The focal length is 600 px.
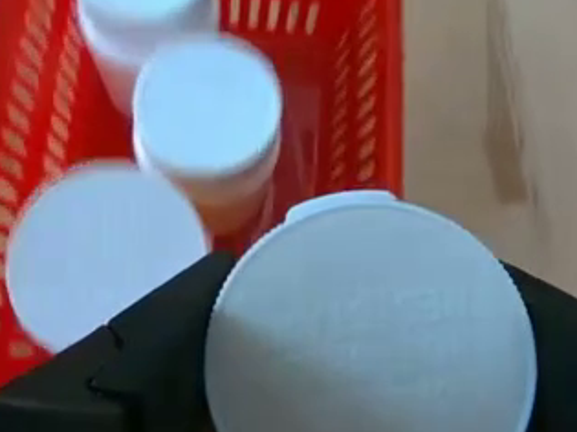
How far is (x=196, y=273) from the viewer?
0.10 metres

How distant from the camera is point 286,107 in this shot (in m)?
0.22

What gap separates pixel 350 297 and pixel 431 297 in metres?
0.01

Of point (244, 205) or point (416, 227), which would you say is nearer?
point (416, 227)

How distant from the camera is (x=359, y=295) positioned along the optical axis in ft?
0.26

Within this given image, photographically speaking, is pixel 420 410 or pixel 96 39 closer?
pixel 420 410

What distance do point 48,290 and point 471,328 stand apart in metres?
0.09

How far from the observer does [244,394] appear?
80 millimetres

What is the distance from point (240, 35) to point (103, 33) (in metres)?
0.07

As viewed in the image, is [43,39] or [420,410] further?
[43,39]

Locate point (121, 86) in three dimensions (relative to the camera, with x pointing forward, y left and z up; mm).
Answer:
(181, 51, 40)

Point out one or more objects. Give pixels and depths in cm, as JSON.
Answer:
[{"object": "white cap", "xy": [370, 346], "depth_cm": 7.8}]

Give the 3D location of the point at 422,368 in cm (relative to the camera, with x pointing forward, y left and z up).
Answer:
(7.8, -1.8, -2.0)

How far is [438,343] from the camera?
78 millimetres

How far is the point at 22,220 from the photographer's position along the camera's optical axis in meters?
0.14

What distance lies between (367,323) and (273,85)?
3.18 inches

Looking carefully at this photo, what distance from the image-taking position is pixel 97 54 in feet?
0.55

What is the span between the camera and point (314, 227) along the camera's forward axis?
8.0cm
